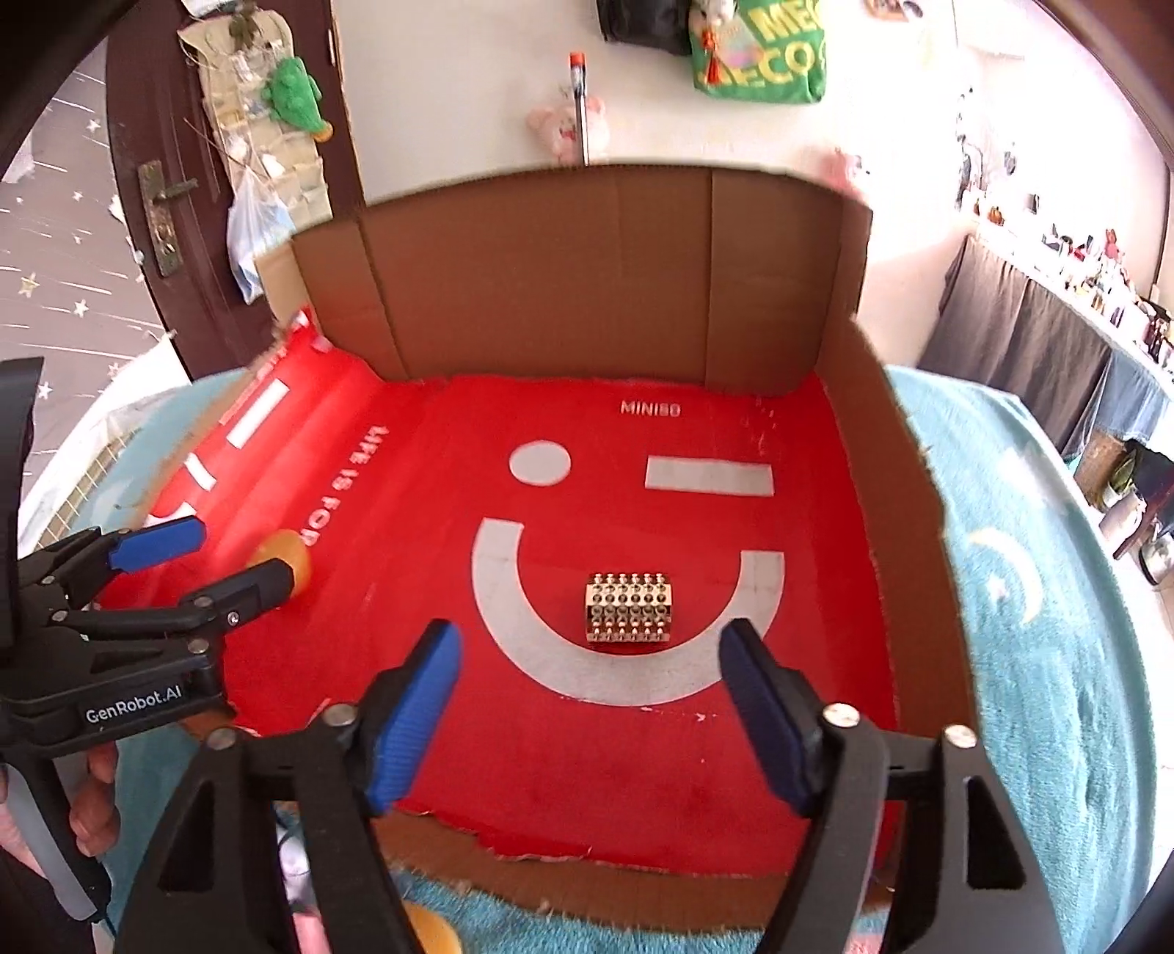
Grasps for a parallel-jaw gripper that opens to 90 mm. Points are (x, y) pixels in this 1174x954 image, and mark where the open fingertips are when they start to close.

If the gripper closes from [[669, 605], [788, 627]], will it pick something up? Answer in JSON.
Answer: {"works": false, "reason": "finger_hits_object"}

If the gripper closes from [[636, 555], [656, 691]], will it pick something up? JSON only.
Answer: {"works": true}

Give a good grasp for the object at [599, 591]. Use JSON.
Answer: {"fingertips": [[621, 694], [646, 553]]}

